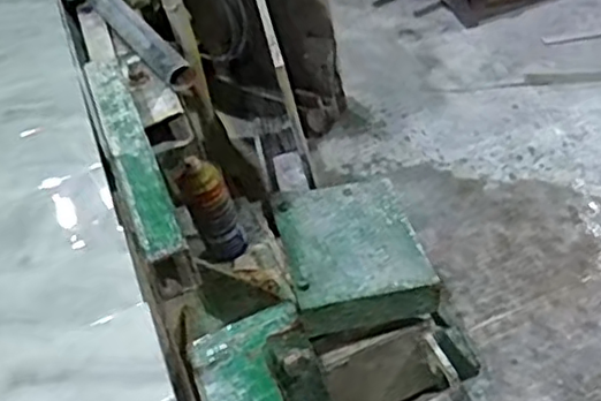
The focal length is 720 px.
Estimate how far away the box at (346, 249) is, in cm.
112.6
